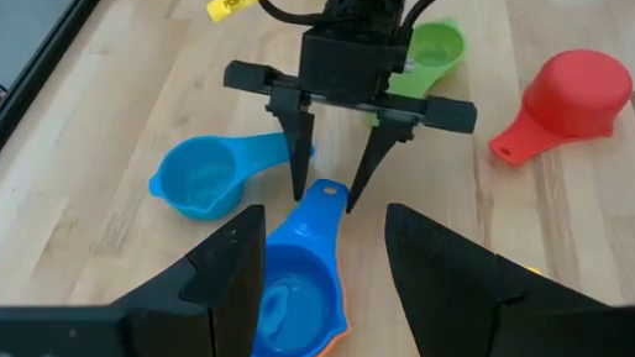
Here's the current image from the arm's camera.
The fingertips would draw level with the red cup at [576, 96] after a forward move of 234 millimeters.
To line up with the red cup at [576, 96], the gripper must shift right.
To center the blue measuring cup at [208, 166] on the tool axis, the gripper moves 87 millimeters left and 79 millimeters down.
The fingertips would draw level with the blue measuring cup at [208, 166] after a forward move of 252 millimeters.
